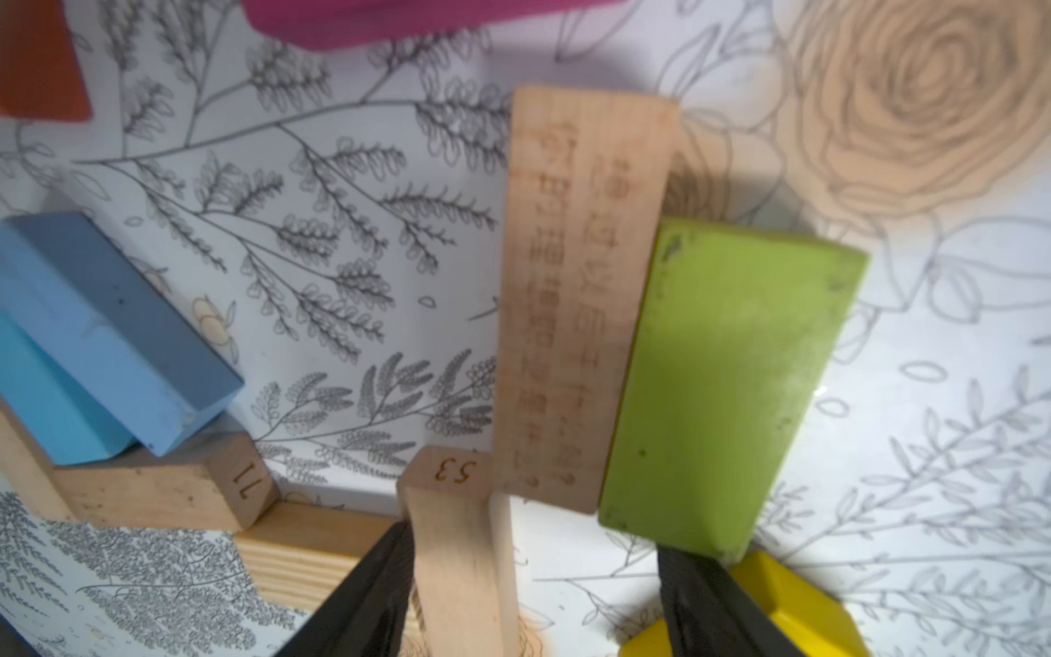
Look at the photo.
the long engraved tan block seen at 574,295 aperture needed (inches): 0.9
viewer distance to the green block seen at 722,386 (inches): 2.4
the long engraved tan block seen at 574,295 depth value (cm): 6.3
